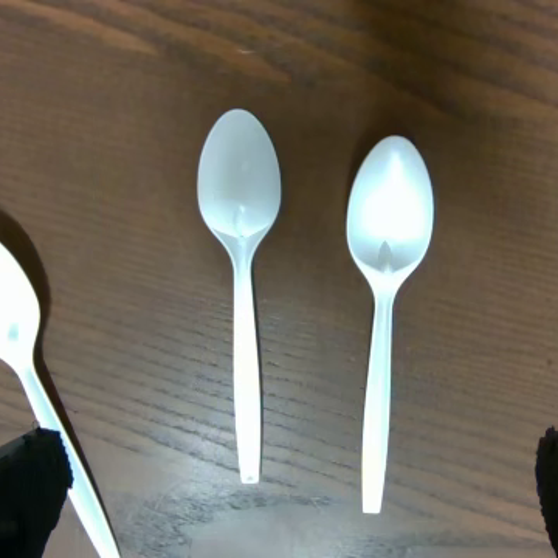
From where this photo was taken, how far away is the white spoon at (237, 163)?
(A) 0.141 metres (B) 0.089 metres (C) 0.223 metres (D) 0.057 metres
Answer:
(C) 0.223 metres
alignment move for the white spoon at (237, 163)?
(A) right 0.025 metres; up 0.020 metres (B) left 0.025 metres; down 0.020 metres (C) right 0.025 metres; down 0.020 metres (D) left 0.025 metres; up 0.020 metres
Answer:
(D) left 0.025 metres; up 0.020 metres
